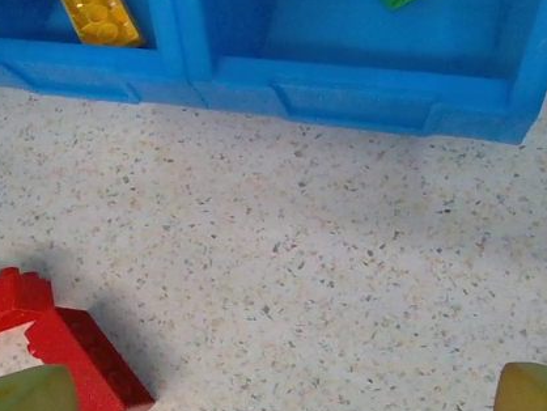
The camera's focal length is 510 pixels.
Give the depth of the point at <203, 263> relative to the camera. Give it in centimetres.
Close to 27.2 centimetres.

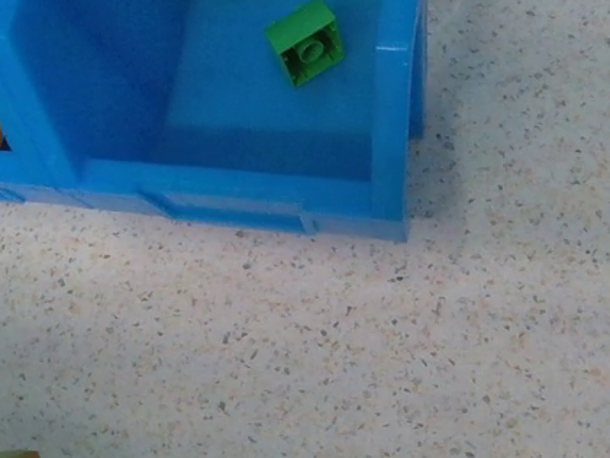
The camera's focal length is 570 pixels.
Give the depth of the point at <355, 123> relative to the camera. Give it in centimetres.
Close to 28.5 centimetres.

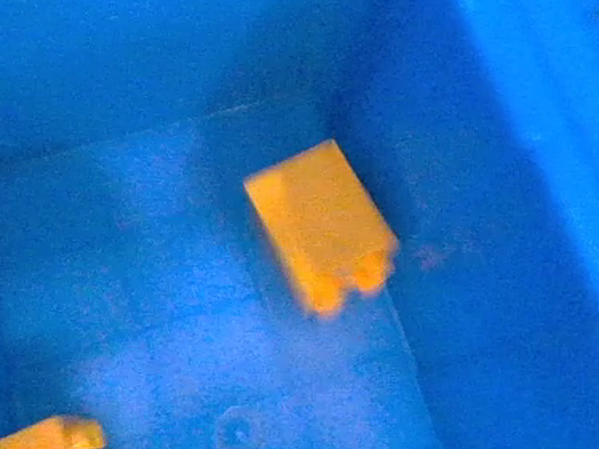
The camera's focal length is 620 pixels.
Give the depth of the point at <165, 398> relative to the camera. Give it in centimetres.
Close to 19.8 centimetres.

